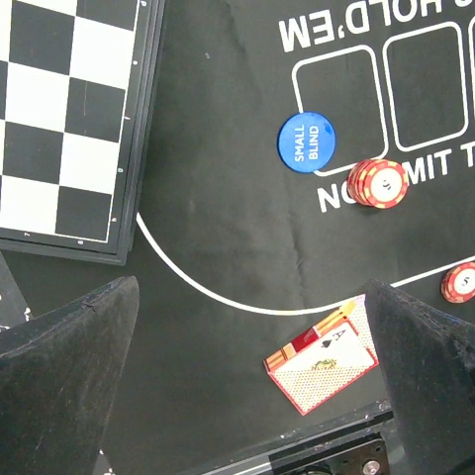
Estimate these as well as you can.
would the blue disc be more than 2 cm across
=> yes
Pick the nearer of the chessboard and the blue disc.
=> the chessboard
